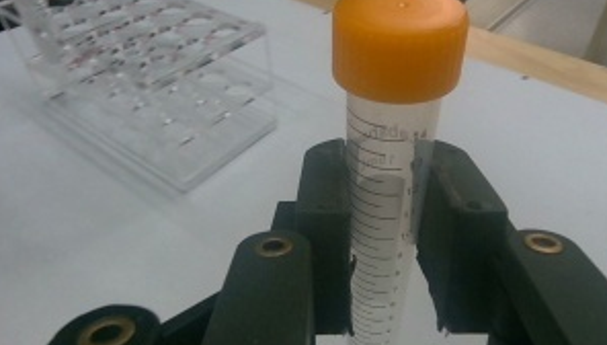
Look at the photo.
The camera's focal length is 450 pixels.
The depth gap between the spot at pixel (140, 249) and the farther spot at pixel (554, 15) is 173.4 centimeters.
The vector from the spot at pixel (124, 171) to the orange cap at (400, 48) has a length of 25.5 centimeters.
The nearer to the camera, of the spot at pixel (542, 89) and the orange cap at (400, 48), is the orange cap at (400, 48).
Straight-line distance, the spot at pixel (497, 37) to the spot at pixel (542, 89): 12.6 centimeters.
